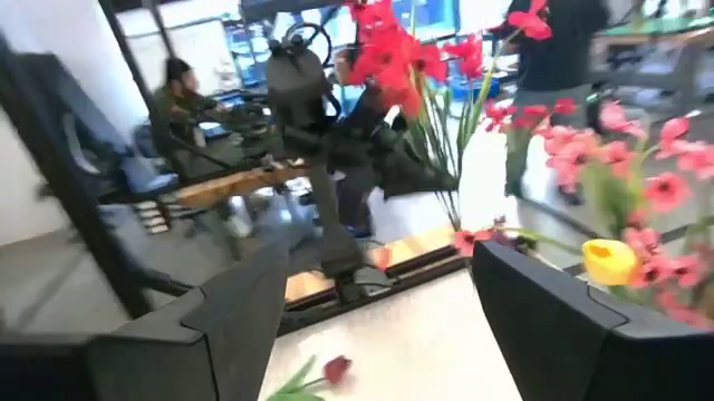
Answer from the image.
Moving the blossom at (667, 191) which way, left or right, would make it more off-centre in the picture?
right
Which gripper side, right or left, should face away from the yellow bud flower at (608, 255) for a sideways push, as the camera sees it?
left
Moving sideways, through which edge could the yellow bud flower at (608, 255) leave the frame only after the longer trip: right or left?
left
